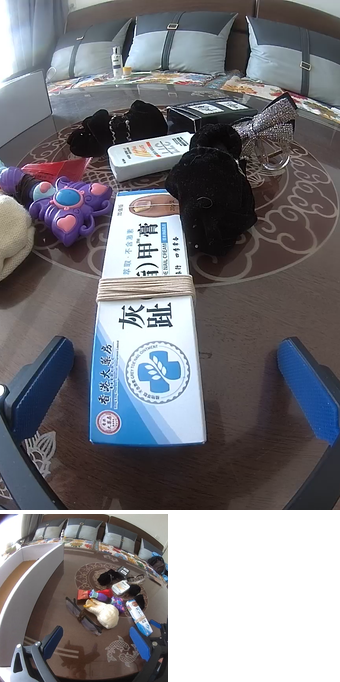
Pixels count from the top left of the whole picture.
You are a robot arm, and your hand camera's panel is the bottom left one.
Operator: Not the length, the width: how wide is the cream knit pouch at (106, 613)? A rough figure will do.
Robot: I'd put it at 5 centimetres.
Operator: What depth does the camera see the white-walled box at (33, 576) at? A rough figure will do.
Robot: 15 centimetres.
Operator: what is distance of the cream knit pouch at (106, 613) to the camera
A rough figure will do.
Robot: I'd estimate 19 centimetres.
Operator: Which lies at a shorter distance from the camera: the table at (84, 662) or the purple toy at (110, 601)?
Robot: The table sits closer.
